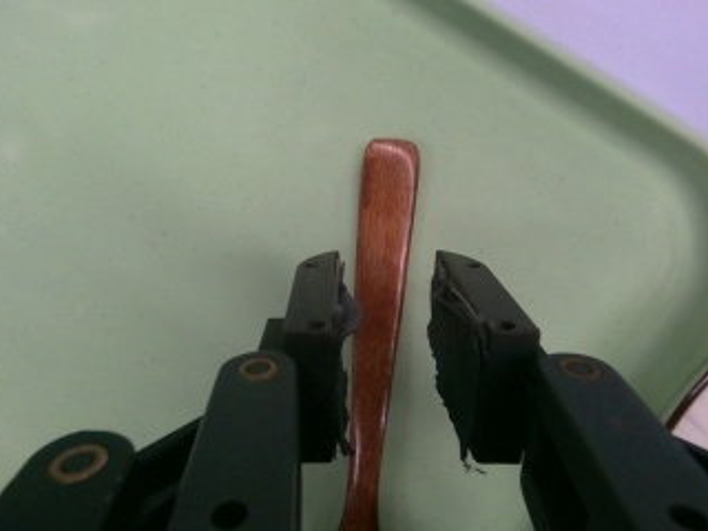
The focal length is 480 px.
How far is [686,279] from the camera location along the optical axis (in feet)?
0.440

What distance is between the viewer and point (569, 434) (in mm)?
59

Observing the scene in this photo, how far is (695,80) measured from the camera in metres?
0.138

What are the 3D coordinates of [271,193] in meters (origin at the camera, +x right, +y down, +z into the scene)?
(-0.025, -0.022, 0.145)

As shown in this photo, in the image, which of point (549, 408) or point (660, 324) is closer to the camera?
point (549, 408)

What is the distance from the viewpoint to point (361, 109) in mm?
143

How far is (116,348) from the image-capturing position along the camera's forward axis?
0.150 metres

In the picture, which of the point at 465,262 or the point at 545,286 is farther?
the point at 545,286

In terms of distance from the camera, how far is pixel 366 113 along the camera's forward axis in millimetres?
143

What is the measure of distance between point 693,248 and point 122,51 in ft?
0.587

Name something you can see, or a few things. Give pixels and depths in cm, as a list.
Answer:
- handle [386, 222]: 13.9 cm

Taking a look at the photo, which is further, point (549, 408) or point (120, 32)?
point (120, 32)

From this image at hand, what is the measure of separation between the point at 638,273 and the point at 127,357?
15.4 cm

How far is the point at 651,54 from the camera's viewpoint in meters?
0.139

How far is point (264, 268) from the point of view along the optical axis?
0.145 m

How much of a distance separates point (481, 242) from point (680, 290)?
5.6cm

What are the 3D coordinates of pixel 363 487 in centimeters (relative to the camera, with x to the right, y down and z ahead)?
(0.3, 6.5, 14.1)

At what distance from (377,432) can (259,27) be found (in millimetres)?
127
